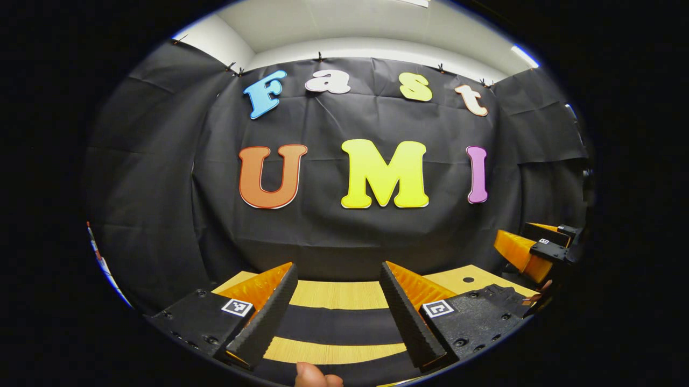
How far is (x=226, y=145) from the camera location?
63.5 centimetres

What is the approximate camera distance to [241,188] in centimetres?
61.6

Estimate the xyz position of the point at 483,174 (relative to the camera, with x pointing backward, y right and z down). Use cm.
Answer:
(-58.3, 63.3, -11.4)

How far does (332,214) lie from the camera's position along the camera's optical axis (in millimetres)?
598

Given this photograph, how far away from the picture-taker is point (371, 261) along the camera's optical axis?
588mm

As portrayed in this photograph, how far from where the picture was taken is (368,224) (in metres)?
0.591

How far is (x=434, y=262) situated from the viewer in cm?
58.6

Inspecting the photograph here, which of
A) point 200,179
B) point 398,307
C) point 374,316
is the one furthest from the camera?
point 200,179

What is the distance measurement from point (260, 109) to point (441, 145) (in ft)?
2.840

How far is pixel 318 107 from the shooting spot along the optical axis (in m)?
0.660

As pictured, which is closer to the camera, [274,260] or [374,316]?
[374,316]

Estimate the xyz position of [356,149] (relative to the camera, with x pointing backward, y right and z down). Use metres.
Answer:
(-0.620, 0.051, -0.202)

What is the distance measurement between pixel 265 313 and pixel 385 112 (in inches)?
31.05

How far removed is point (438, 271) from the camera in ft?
1.918

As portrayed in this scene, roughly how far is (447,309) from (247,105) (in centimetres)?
103.4

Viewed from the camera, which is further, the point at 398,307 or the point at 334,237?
the point at 334,237

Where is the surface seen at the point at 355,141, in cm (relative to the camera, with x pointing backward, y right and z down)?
(-62.4, 4.8, -23.8)

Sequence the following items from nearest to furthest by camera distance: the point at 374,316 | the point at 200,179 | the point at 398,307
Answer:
the point at 398,307 < the point at 374,316 < the point at 200,179

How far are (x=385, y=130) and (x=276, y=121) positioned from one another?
472 millimetres

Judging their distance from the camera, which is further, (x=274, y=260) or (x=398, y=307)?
(x=274, y=260)

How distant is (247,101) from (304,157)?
55.6 centimetres

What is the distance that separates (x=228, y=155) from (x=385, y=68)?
0.937 metres

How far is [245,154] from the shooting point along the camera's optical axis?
63.4 cm
